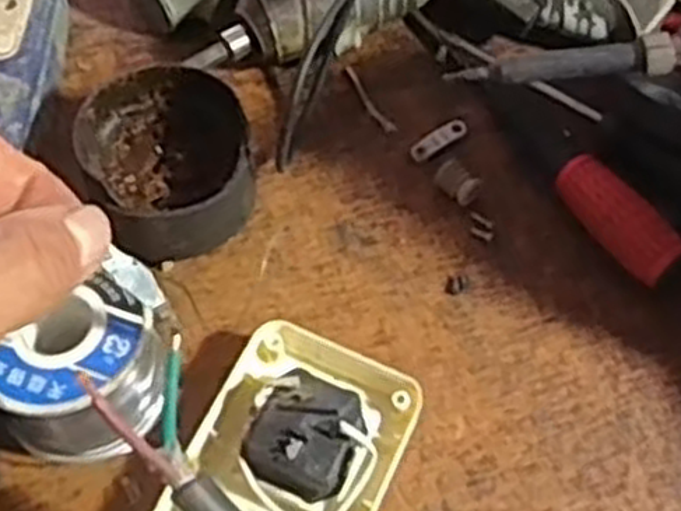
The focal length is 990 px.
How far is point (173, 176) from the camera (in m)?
0.34
